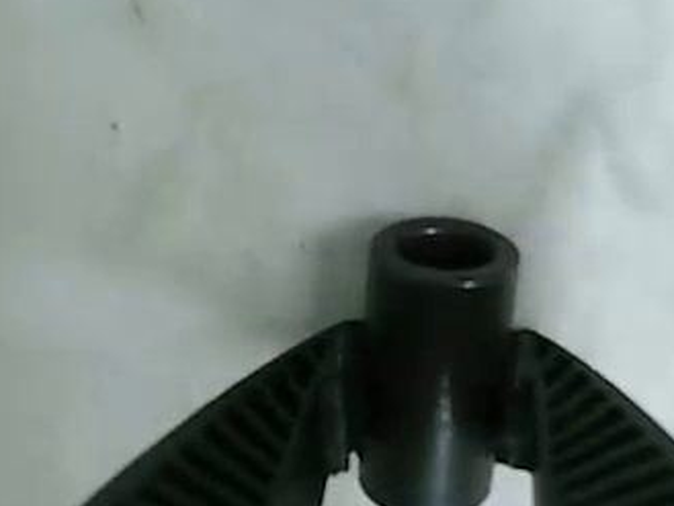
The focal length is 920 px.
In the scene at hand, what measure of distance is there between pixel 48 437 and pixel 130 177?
4.5 cm

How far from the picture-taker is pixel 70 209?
0.419 feet

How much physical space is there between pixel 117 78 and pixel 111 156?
1.1cm

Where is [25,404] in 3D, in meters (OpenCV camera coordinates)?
(-0.045, 0.022, 0.141)

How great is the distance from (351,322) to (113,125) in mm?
40

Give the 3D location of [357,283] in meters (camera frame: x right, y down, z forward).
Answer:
(0.003, 0.004, 0.127)

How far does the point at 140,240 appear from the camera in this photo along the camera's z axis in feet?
0.421

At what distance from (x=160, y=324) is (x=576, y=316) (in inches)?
2.28

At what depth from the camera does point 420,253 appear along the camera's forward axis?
0.122 m

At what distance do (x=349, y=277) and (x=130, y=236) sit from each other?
0.030 meters

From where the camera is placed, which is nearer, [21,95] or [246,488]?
[246,488]

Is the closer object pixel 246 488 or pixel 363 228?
pixel 246 488

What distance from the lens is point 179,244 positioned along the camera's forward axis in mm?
128

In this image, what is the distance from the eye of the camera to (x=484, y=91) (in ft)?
0.369

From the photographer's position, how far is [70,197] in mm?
127

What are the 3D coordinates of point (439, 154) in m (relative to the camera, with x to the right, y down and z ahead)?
(0.013, -0.013, 0.117)

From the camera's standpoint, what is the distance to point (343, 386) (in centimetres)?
11.9

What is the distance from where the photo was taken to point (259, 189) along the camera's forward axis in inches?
4.82

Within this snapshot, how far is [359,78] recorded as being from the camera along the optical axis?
0.114 metres

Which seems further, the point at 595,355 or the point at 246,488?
the point at 595,355
